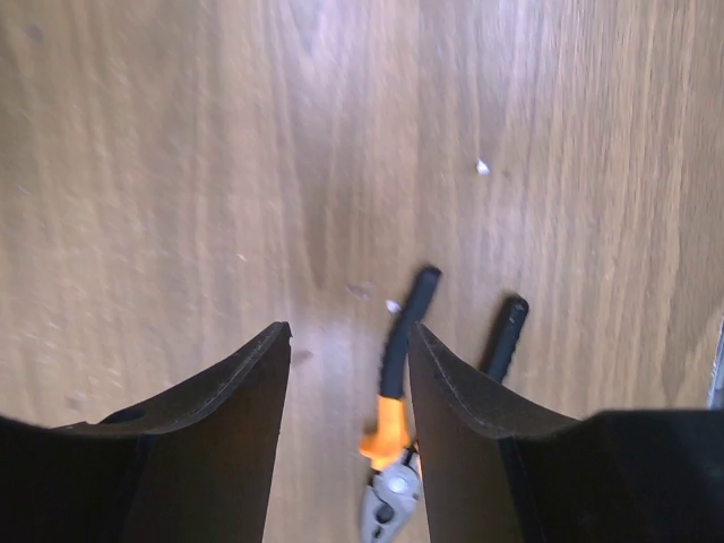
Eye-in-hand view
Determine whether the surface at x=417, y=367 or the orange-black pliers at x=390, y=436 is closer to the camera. The surface at x=417, y=367 is closer to the camera.
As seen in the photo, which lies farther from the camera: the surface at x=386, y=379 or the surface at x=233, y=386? Farther: the surface at x=386, y=379
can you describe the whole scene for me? it's a view down onto a brown wood-grain surface with a few small pale specks on it. a plier-like tool with black and orange handles and a grey metal head lies near the bottom. two dark gripper fingers reach in from the bottom edge and cover part of the tool.
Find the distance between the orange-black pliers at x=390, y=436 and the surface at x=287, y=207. Approximately 11.1 cm.
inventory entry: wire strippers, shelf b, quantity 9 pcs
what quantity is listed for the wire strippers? 9 pcs
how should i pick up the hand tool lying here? grip it by the black handles and keep clear of the metal jaws.
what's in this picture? a pair of pliers with black and orange handles lies on a wood-grain surface, partly hidden by the dark gripper fingers.
